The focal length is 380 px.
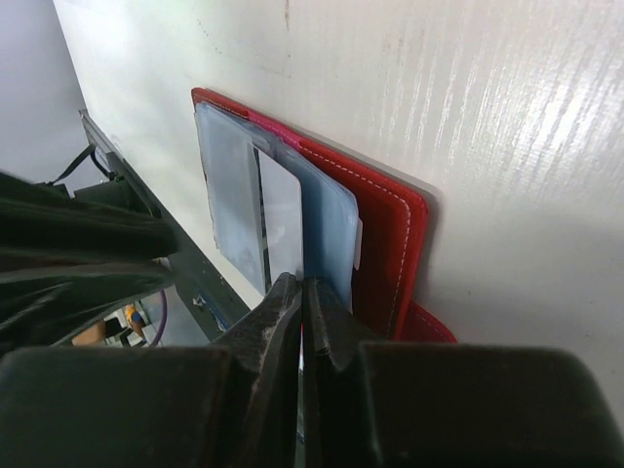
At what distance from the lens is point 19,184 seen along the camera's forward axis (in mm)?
139

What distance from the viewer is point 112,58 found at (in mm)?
343

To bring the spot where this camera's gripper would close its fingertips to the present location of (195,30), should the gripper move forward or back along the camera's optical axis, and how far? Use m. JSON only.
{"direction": "forward", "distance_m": 0.040}

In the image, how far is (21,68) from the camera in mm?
584

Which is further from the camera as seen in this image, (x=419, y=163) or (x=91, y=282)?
(x=91, y=282)

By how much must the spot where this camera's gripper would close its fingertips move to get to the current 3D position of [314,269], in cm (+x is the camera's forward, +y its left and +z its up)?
(-0.6, -0.4, 0.6)

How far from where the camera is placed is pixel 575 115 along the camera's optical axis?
7.4 centimetres

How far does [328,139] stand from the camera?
13.5cm

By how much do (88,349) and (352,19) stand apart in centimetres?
11.0

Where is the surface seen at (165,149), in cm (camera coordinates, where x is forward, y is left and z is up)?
(30.4, 11.7, 7.1)

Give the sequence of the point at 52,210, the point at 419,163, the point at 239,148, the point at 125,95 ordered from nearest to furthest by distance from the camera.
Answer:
1. the point at 419,163
2. the point at 52,210
3. the point at 239,148
4. the point at 125,95

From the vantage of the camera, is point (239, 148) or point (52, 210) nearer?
point (52, 210)

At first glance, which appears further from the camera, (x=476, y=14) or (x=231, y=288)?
(x=231, y=288)

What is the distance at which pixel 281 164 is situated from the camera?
0.145 m

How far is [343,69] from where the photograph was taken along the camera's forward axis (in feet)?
0.386

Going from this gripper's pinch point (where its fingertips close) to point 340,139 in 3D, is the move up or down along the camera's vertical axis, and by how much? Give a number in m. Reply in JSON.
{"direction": "up", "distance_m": 0.052}

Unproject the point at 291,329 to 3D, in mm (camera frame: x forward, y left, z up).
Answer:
(87, 4, -21)

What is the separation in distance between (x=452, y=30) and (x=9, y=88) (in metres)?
0.739

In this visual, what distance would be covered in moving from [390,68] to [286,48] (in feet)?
0.164

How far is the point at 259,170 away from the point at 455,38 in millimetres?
92

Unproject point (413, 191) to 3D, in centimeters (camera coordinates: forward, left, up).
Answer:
(10.8, -3.0, 1.3)

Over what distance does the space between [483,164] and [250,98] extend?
0.112 m

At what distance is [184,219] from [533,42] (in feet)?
0.983

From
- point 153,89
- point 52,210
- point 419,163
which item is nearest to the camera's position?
point 419,163

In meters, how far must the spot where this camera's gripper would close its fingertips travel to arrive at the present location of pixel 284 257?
0.017

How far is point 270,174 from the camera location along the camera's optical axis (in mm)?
149

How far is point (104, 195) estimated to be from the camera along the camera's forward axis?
1.472ft
